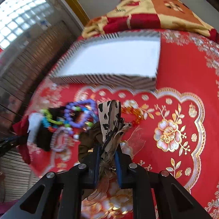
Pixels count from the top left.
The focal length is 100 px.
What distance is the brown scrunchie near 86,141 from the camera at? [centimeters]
Depth: 13.0 centimeters.
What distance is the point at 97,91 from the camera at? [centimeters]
Depth: 23.0 centimeters.
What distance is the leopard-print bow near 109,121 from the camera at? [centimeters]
Depth: 10.5 centimeters.
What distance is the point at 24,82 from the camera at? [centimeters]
Depth: 41.0 centimeters.
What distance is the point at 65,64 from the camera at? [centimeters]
Depth: 35.1 centimeters.
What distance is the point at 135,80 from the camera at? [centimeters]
Depth: 17.3 centimeters.
